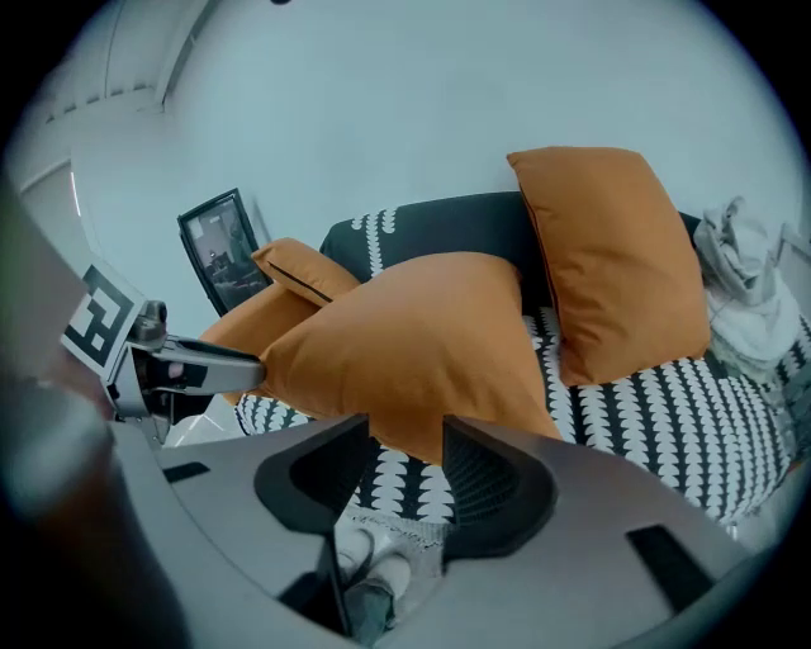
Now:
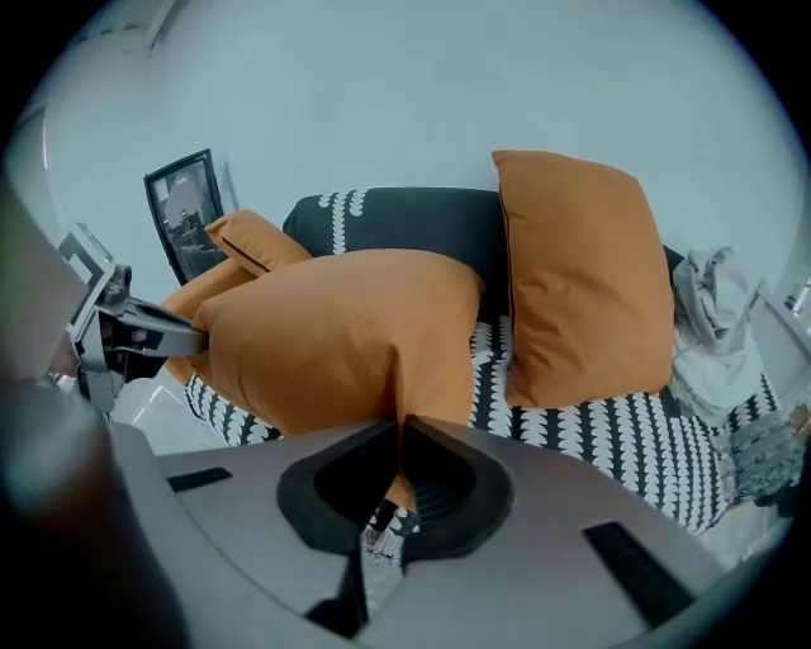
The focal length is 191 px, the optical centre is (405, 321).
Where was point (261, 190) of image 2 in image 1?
[293, 222]
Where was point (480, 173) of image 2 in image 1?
[498, 176]
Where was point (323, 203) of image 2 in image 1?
[356, 226]
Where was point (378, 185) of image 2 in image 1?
[405, 203]
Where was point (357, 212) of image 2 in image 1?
[390, 229]
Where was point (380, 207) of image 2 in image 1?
[411, 221]
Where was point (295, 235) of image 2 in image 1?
[333, 257]
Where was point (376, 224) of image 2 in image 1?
[411, 237]
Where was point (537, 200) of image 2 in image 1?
[557, 191]
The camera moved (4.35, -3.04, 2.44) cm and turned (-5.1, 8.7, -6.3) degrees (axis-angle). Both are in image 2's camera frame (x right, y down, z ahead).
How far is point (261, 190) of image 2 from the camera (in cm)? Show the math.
In image 1: (293, 222)
Lens distortion: too large to triangulate
Depth by eye: about 64.4 cm
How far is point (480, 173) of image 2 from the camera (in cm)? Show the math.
In image 1: (498, 176)
Lens distortion: too large to triangulate
Depth by eye: about 40.4 cm
